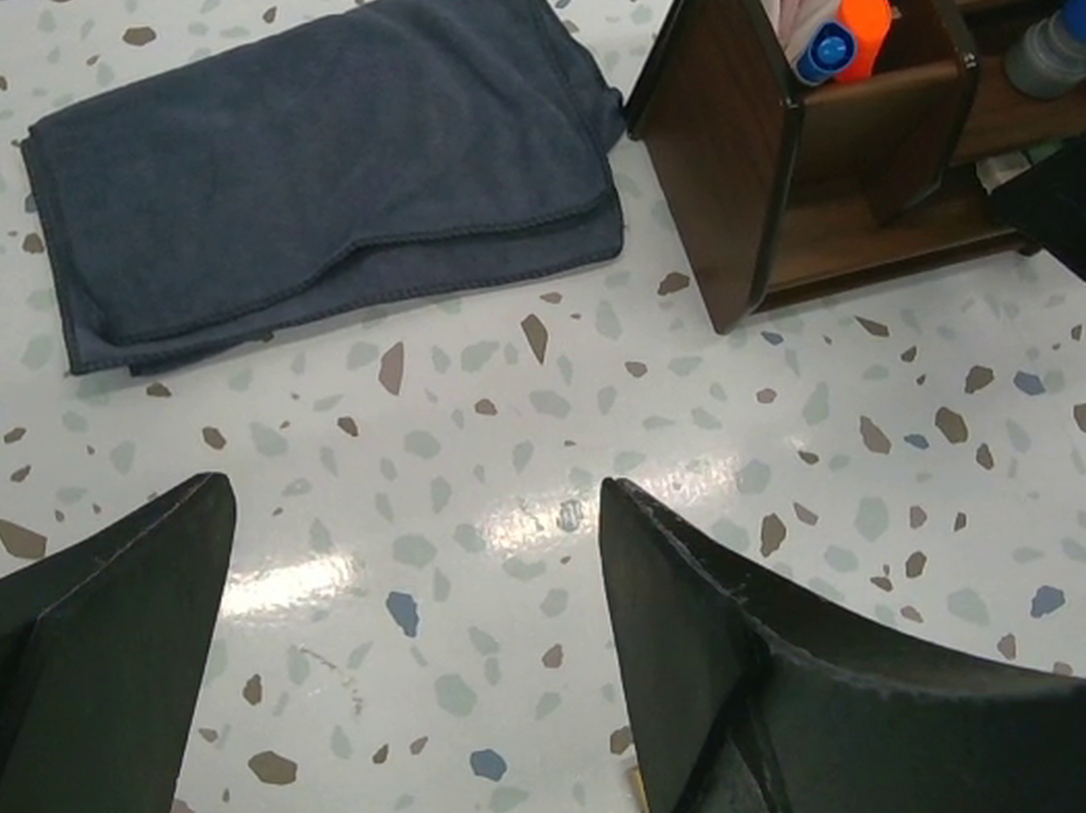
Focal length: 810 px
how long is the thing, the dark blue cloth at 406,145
12.4 inches

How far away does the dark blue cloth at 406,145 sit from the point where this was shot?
16.9 inches

